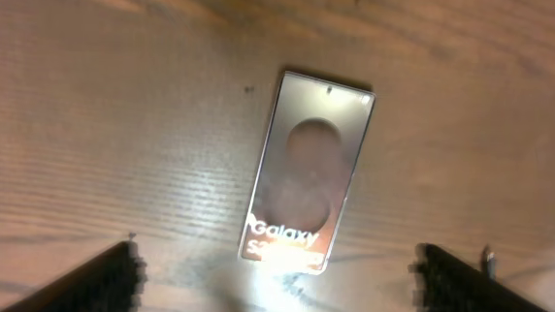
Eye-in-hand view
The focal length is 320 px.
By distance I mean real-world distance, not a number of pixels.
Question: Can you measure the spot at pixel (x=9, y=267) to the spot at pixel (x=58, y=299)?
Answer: 27.7 centimeters

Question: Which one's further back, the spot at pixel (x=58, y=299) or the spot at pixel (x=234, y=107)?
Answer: The spot at pixel (x=234, y=107)

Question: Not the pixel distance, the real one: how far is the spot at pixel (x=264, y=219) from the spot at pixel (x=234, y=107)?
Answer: 9.8 centimeters

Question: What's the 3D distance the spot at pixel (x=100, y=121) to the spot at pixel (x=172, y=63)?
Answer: 7.1 centimeters

